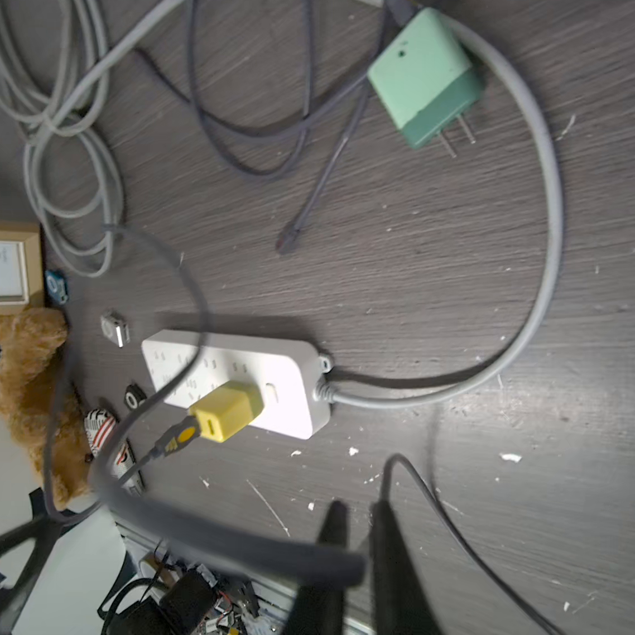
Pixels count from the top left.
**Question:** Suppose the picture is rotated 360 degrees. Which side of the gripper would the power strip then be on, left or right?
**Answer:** Left

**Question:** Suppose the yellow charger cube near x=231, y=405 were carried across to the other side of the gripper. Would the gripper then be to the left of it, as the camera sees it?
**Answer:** Yes

